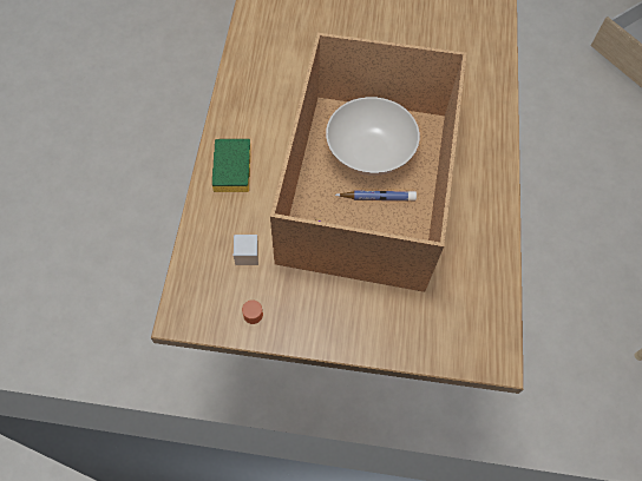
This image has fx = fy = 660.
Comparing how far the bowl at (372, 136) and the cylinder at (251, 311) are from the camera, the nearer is the cylinder.
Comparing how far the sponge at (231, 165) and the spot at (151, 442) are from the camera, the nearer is the spot at (151, 442).
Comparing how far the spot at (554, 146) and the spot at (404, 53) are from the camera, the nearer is the spot at (404, 53).
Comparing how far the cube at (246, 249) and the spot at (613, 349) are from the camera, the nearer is the cube at (246, 249).
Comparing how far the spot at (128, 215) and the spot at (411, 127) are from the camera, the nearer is the spot at (411, 127).
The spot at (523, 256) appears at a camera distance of 219 cm.
